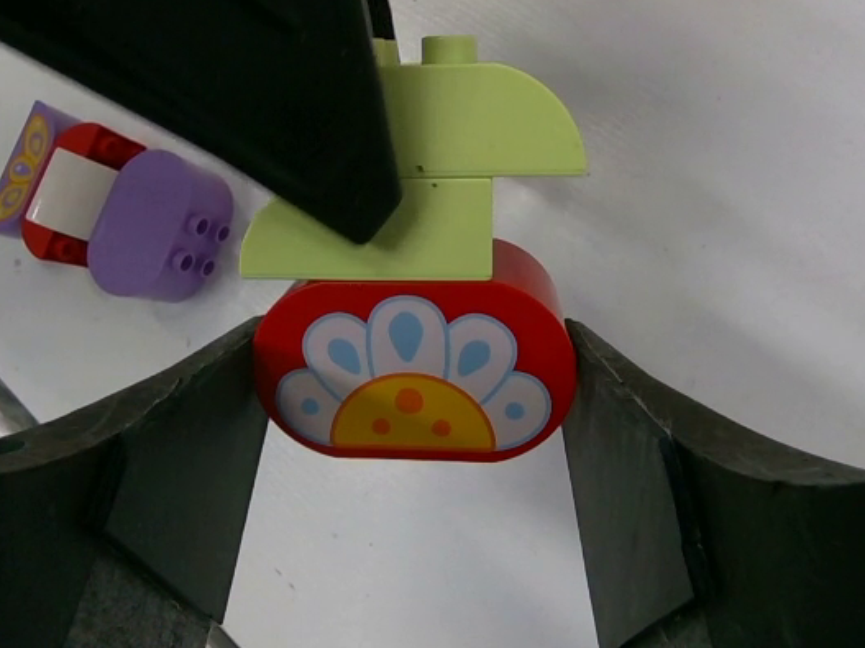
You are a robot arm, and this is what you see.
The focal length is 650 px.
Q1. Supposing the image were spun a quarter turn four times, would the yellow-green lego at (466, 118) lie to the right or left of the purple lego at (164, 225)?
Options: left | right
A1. right

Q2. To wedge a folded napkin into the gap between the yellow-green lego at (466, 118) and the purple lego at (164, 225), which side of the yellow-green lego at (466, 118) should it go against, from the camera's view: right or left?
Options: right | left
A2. left

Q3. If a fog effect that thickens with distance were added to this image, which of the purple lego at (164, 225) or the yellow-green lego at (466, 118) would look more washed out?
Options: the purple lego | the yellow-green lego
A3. the purple lego

